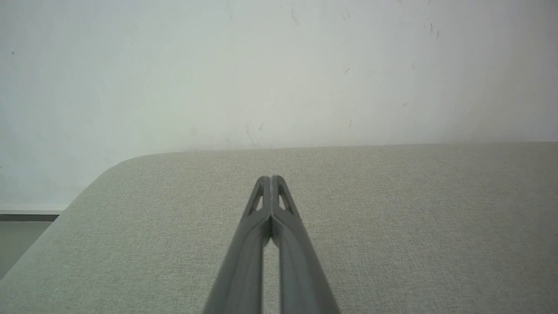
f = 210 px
Out of pixel (x=244, y=182) and pixel (x=98, y=97), the one further from the camera is pixel (x=98, y=97).
Measured from the camera, pixel (x=485, y=167) is 343 millimeters away.
Along the camera's viewing axis, pixel (x=507, y=302) is 173 millimeters out.
Out of pixel (x=205, y=148) and pixel (x=344, y=27), the one further from the camera is pixel (x=205, y=148).
Pixel (x=210, y=200) and pixel (x=507, y=302) sit about 334 millimeters from each other.
The distance between the lens and pixel (x=210, y=200) is 305 millimeters.
